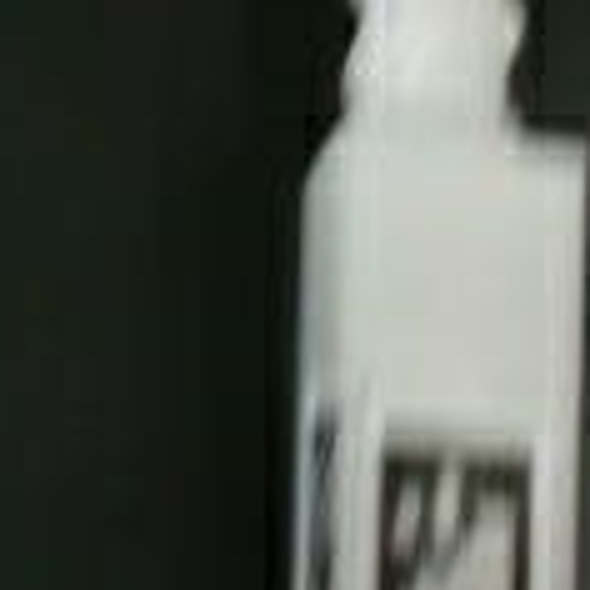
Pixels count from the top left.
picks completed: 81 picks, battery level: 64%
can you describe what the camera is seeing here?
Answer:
a blurry, upright white object with a boxy body and a narrower top stands on the right side of the view. it has some black and white markings lower down. the rest of the scene is a plain, very dark background.
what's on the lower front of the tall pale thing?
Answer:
a dark patterned patch
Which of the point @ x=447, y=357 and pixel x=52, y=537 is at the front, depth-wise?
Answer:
The point @ x=447, y=357, I think.
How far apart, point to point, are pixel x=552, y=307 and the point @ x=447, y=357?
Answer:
That's roughly 1.4 centimetres.
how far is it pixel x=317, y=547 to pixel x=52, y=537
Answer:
Close to 3.8 centimetres.
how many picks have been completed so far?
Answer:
81 picks have been completed.
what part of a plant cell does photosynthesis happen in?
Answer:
photosynthesis happens in the chloroplasts.
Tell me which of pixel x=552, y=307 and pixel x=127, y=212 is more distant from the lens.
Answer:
Pixel x=127, y=212, it's more distant.
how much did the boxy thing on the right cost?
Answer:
i can't tell its price from a photo.
